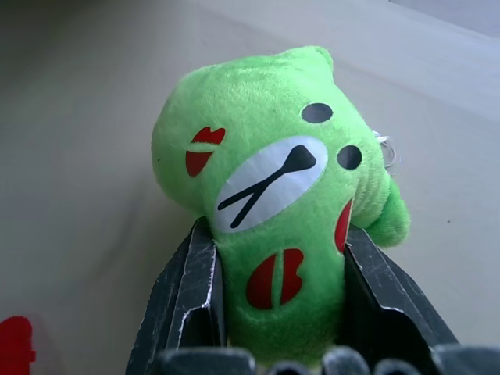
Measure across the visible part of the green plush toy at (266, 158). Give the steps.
Actual size ≈ 7.7 cm
Endpoints: (223, 64), (339, 318)
Size in pixels = √((339 − 223)² + (318 − 64)²) = 279 px
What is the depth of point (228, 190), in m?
0.074
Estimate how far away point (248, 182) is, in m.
0.073
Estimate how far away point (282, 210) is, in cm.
6.9
